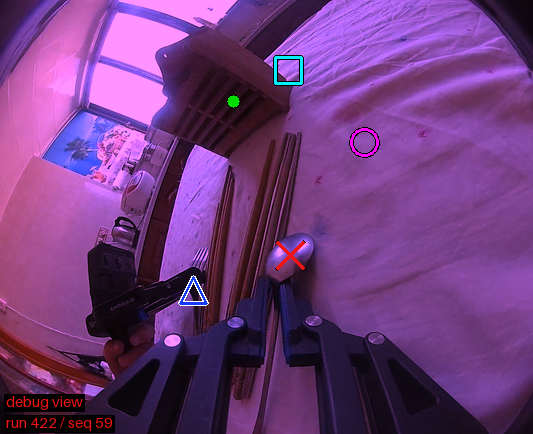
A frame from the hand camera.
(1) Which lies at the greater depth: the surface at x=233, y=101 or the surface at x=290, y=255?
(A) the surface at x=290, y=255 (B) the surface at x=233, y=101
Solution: B
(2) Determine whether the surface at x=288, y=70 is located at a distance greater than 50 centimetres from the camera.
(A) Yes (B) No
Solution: B
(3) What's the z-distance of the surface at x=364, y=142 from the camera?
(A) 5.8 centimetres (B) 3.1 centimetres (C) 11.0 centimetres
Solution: C
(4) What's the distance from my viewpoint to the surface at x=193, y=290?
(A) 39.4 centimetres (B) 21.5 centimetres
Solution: B
